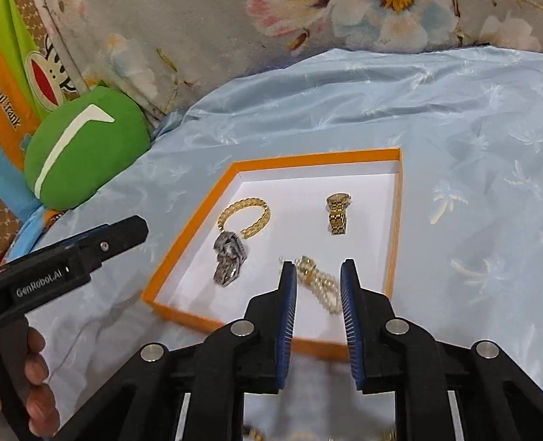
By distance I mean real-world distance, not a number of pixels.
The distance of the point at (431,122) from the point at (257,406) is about 14.4 inches.
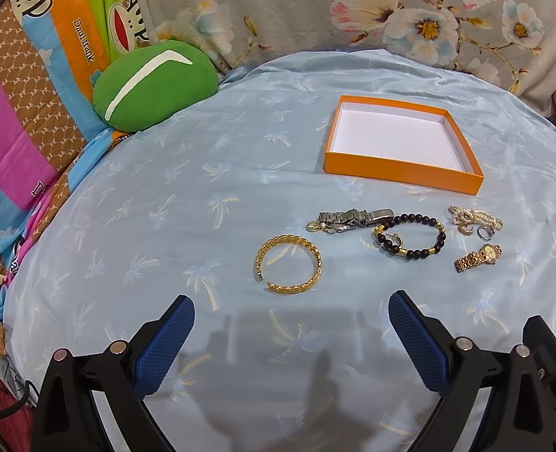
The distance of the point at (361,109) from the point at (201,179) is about 12.1 inches.
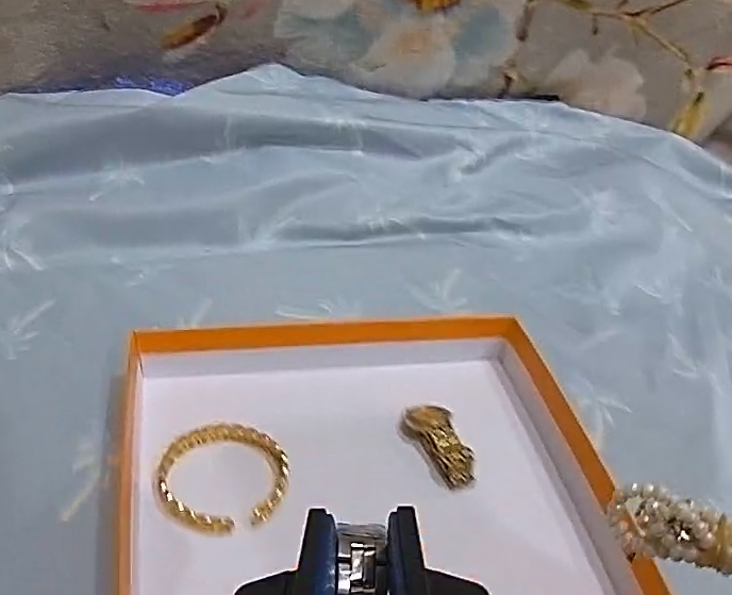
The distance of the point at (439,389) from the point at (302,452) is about 3.4 inches.
